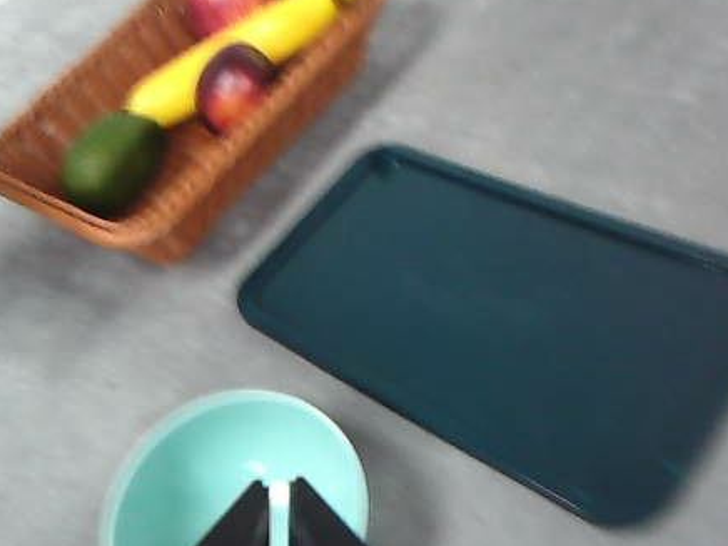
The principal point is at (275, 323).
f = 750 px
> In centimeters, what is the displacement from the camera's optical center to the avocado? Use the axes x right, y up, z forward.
-11.1, 11.1, 51.1
